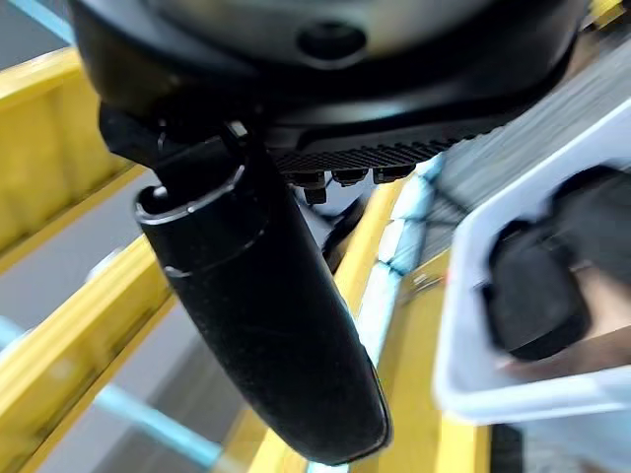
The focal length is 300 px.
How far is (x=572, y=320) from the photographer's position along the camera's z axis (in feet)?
1.23

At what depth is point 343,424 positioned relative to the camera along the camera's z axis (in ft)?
0.28

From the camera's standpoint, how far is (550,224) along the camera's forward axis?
0.50 metres

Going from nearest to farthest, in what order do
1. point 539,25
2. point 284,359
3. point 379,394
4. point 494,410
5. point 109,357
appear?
1. point 539,25
2. point 284,359
3. point 379,394
4. point 494,410
5. point 109,357

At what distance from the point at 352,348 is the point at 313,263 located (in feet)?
0.09

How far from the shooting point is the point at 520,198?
551mm

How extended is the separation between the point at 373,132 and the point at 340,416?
74 mm

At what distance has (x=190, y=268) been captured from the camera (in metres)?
0.06

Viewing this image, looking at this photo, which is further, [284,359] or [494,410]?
[494,410]

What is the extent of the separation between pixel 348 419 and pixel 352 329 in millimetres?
26

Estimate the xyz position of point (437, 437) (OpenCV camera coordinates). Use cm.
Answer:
(28.3, 44.3, 69.3)

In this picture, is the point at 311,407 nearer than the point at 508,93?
No

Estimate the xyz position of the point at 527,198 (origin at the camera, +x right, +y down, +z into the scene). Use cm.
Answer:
(38.7, -8.5, 54.5)

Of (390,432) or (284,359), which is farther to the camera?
(390,432)

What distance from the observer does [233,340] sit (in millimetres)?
66

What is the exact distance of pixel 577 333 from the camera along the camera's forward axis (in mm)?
364

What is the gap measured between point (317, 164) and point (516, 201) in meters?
0.61

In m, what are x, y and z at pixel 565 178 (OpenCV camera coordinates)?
(0.417, -0.111, 0.498)

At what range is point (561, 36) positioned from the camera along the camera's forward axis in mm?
46

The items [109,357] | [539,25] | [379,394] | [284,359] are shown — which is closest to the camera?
[539,25]

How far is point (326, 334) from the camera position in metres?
0.07

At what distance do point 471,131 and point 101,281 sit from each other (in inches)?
22.28

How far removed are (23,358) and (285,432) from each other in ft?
1.65
